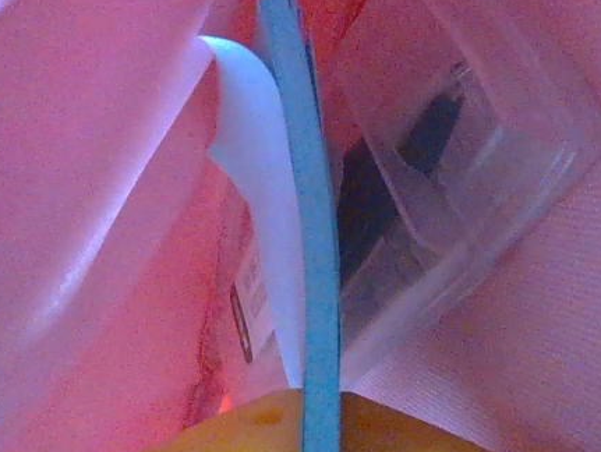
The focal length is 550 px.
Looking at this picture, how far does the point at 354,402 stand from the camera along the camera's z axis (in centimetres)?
8.3

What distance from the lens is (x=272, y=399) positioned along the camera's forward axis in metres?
0.084

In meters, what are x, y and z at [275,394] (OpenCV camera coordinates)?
(-0.004, 0.027, 0.087)

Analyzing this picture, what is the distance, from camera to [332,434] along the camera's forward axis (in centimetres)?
6.1

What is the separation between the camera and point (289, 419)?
0.080 m

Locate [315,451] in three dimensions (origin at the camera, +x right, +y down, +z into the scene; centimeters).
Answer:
(0.2, 2.5, 6.2)

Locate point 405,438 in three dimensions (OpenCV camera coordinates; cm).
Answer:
(1.4, 2.8, 7.3)

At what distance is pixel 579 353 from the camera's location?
72mm

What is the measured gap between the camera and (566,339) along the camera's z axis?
0.074 m

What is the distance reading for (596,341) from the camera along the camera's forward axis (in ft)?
0.229

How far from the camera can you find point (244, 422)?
78 millimetres

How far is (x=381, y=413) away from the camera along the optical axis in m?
0.079
